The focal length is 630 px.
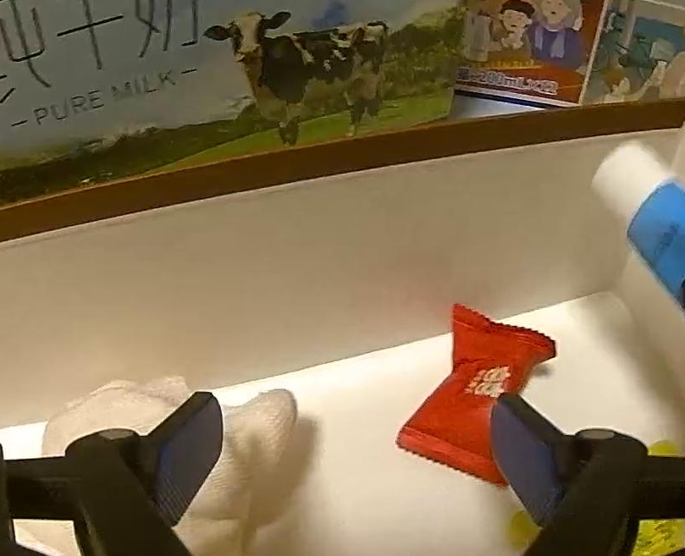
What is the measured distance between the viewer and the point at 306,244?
0.212 meters

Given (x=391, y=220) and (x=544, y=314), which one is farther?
(x=544, y=314)

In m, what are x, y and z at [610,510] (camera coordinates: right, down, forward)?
(0.036, 0.031, 0.075)

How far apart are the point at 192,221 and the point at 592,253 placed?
0.175 meters

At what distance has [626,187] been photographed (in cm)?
20.7

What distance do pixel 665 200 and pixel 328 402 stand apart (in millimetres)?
154

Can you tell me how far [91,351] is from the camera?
22.1 cm

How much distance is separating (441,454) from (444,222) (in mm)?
90

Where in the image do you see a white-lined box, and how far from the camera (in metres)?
(240, 255), 0.207 metres

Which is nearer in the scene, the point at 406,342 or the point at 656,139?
the point at 656,139

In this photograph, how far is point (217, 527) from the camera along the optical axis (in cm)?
19.8

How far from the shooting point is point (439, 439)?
9.38 inches

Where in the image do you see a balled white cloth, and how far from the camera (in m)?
(240, 434), 0.198 m

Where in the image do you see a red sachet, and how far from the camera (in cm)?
(469,392), 24.4 cm

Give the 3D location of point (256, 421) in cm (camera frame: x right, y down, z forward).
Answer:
(-2.8, 4.7, 20.3)

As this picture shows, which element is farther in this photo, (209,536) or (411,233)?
(411,233)

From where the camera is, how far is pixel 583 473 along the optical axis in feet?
0.287

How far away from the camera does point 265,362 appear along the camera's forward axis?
255 millimetres

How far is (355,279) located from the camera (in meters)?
0.233

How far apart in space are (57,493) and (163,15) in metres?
0.206
